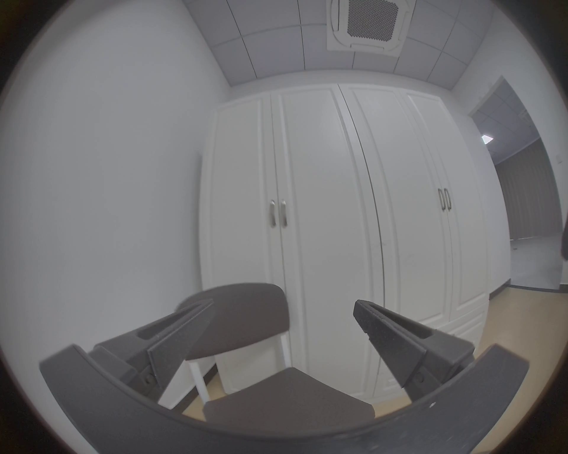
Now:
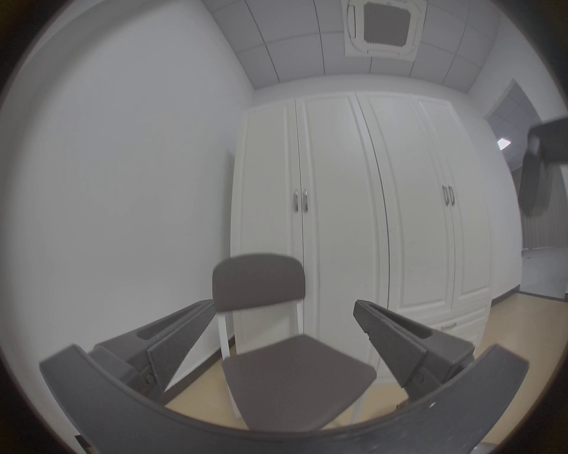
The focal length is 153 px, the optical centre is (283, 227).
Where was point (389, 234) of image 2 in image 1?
[384, 248]
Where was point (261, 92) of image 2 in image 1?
[236, 90]
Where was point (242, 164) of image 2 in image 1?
[209, 171]
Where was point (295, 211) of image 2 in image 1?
[273, 226]
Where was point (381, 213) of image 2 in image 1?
[374, 223]
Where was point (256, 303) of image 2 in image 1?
[231, 344]
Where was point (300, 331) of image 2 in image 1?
[287, 364]
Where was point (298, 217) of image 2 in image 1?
[275, 232]
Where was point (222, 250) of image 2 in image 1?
[195, 269]
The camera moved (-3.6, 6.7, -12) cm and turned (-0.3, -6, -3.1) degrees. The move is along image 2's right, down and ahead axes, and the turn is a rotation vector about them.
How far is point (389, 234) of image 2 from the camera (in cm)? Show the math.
Same point in image 1: (384, 248)
Lens distortion: too large to triangulate
Depth by eye: about 61.2 cm
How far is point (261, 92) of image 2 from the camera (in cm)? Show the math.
Same point in image 1: (236, 90)
Lens distortion: too large to triangulate
Depth by eye: about 157.5 cm
